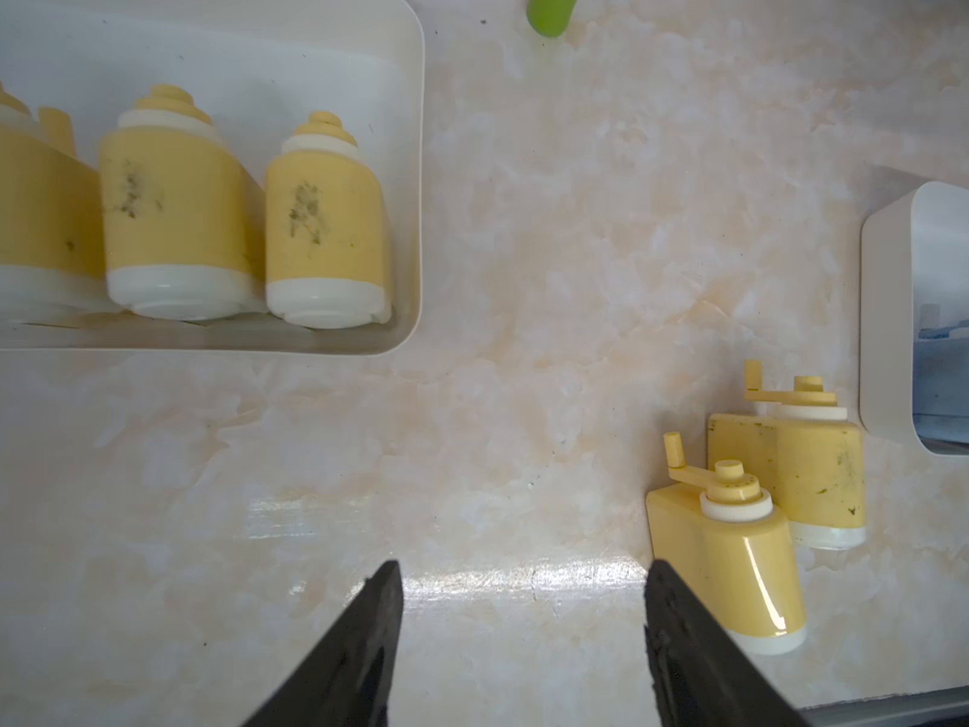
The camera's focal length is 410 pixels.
- the green cylinder offset from fingertips (centimetres): right by 1.3 / up by 14.9 / forward by 27.2
